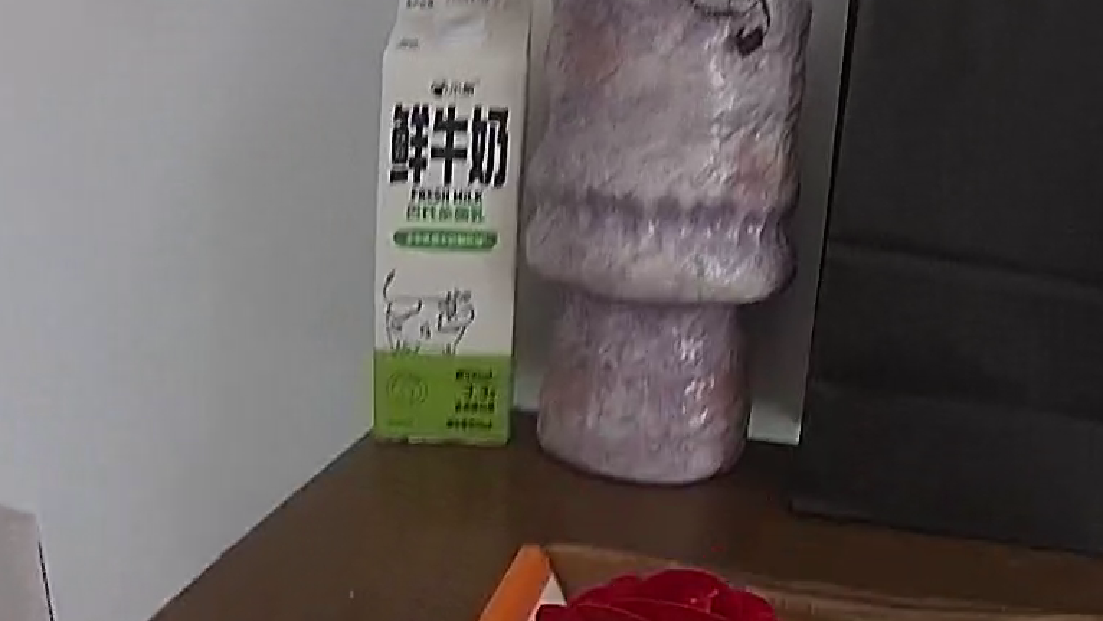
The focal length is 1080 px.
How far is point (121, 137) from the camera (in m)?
0.624
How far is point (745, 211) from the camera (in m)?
0.483
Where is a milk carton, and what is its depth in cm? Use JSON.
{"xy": [461, 46], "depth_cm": 49.1}
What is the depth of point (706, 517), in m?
0.506
